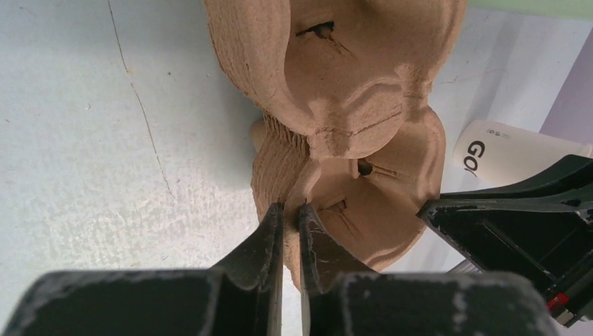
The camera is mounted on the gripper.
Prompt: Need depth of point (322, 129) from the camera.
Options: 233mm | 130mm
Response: 130mm

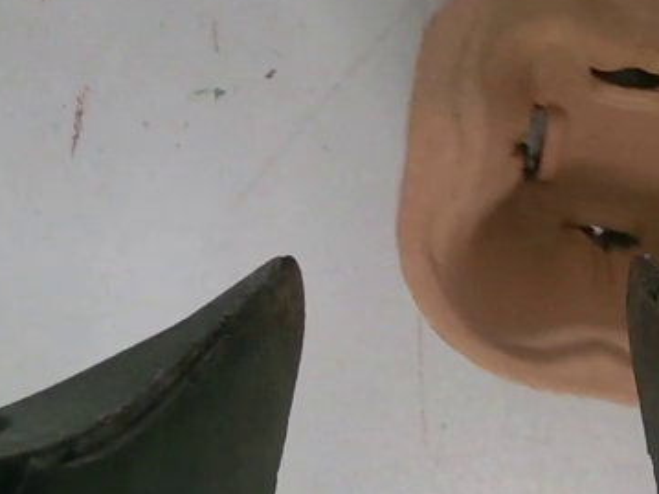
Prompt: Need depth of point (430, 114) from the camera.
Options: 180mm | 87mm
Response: 180mm

